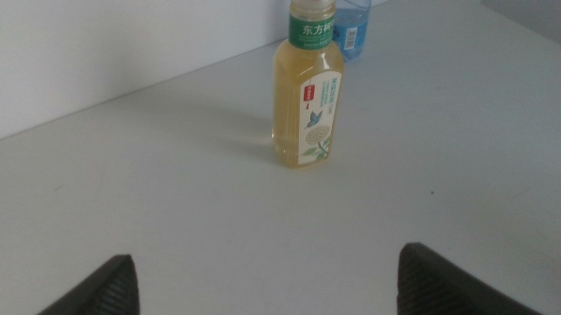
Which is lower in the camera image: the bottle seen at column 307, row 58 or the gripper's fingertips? The gripper's fingertips
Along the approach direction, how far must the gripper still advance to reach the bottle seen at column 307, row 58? 29.4 centimeters
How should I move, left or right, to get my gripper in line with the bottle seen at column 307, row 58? Right
